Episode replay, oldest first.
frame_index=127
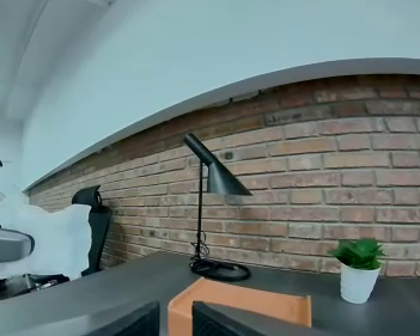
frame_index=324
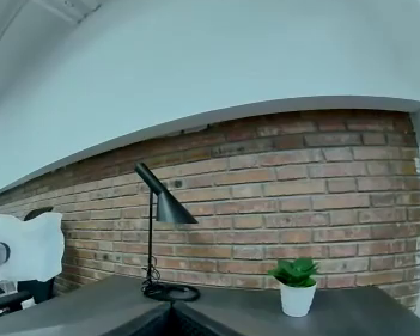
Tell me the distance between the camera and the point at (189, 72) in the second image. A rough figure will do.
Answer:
748 mm.
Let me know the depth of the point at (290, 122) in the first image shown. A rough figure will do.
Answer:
695 mm.
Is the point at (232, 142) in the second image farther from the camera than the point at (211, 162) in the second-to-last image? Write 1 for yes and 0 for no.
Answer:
1
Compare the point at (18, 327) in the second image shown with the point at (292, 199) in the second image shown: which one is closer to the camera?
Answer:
The point at (18, 327) in the second image shown.
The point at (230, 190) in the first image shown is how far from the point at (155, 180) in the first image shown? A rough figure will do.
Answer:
523 mm.
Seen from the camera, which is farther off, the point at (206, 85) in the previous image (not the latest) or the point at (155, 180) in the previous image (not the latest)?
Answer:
The point at (155, 180) in the previous image (not the latest).
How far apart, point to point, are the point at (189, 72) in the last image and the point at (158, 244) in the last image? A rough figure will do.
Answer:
768 mm.
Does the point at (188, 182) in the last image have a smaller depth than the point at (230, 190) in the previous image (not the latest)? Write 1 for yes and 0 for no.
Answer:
0
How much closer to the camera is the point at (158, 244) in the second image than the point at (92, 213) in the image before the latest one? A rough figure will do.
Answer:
251 mm.
